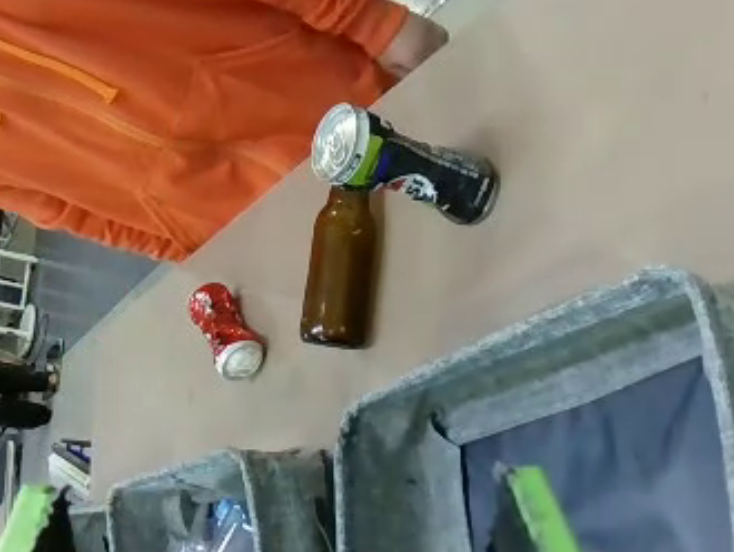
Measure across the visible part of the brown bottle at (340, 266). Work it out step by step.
Actual size ≈ 5.5 cm
Edges: (310, 263), (374, 271)
Size in the image = √((374 − 310)² + (271 − 263)²) = 64 px
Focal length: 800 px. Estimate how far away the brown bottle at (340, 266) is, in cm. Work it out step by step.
Distance = focal length × actual size ÷ size in the image = 800 × 5.5 ÷ 64 = 68.8 cm
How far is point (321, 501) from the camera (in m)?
0.614
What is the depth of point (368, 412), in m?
0.527
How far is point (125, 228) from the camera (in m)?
1.057
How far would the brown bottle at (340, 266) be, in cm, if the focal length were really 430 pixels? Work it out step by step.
Distance = focal length × actual size ÷ size in the image = 430 × 5.5 ÷ 64 = 37.0 cm
